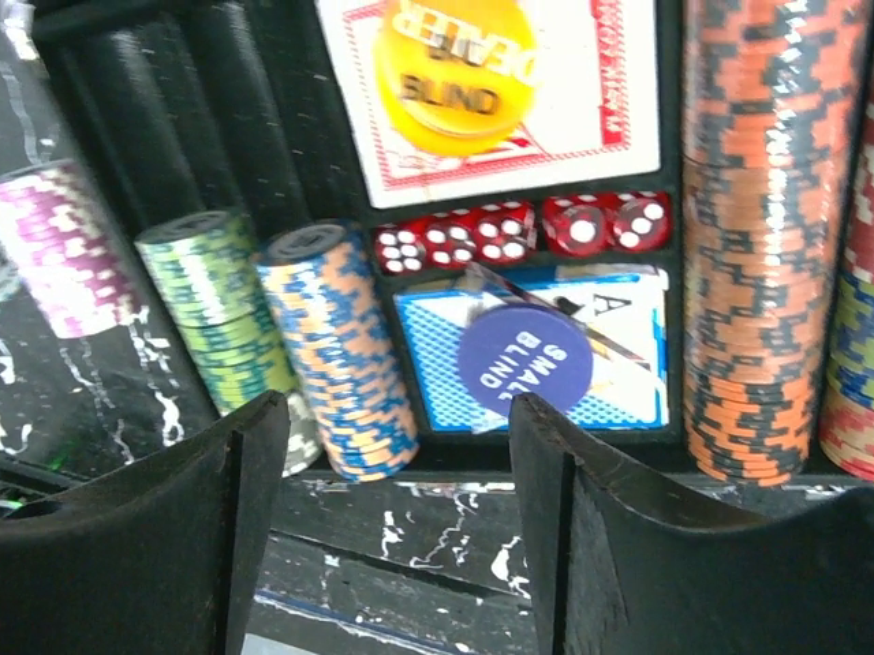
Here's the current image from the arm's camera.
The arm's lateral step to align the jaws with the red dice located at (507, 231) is 35 mm to the right.
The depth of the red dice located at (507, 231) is 193 mm.
